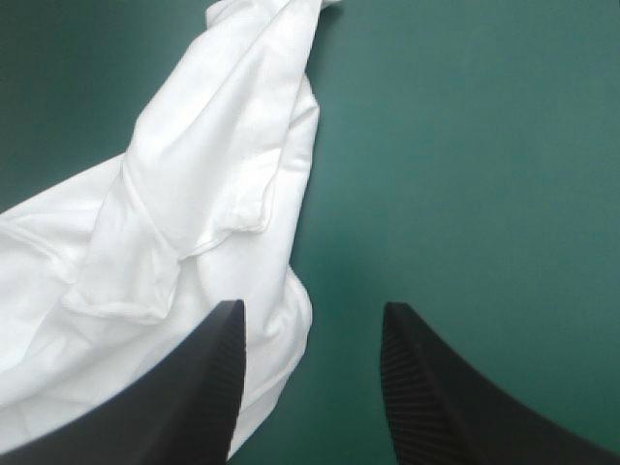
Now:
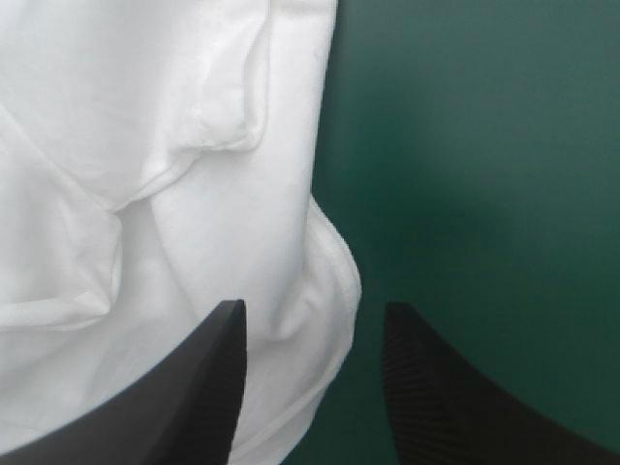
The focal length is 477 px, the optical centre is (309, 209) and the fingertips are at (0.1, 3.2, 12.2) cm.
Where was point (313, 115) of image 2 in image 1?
[295, 217]
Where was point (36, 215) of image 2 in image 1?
[139, 256]
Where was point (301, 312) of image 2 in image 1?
[278, 323]
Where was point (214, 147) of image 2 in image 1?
[241, 229]
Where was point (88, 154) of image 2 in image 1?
[176, 226]
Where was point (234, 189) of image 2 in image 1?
[248, 252]
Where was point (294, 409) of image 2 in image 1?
[270, 383]
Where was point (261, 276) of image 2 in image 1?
[257, 300]
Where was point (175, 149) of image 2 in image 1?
[219, 229]
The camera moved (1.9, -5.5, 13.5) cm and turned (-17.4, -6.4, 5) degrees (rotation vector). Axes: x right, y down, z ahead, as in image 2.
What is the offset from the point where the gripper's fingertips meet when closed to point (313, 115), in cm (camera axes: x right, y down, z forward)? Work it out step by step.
In image 1: (295, 217)
Lens distortion: small
Corrected for the turn = (295, 217) rotated by (17.4, 6.4, -5) degrees = (343, 67)
Disparity in y = 67 − 115 = -48 px
Pixels from centre = 67 − 209 = -142 px
Depth = (focal length × move down − pixels from centre × move ahead) / disparity = (477 × (-5.5) − (-142) × 13.5) / (-48) = (-2623.5 − (-1917)) / (-48) = -706.5 / (-48) = 14.7 cm
Right of the camera = (x − centre x) × depth / focal length = (313 − 309) × 14.7 / 477 = 0.1 cm
Down from the camera = (y − centre y) × depth / focal length = (115 − 209) × 14.7 / 477 = -2.9 cm
From the fingertips = (right, down, depth) − fingertips = (0.1, -2.9, 14.7) − (0.1, 3.2, 12.2) = (0.0, -6.1, 2.5) cm
Between the fingers? no
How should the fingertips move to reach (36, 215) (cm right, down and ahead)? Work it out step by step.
In image 1: (139, 256)
Lens distortion: small
Corrected for the turn = (139, 256) rotated by (17.4, 6.4, -5) degrees = (194, 123)
Disparity in x = 194 − 36 = 158 px
Pixels from centre = 194 − 309 = -115 px
Depth = (focal length × move right − pixels from centre × move ahead) / disparity = (477 × 1.9 − (-115) × 13.5) / 158 = (906.3 − (-1552.5)) / 158 = 2458.8 / 158 = 15.6 cm
Right of the camera = (x − centre x) × depth / focal length = (36 − 309) × 15.6 / 477 = -8.9 cm
Down from the camera = (y − centre y) × depth / focal length = (215 − 209) × 15.6 / 477 = 0.2 cm
From the fingertips = (right, down, depth) − fingertips = (-8.9, 0.2, 15.6) − (0.1, 3.2, 12.2) = (-9.0, -3.0, 3.4) cm
Between the fingers? no
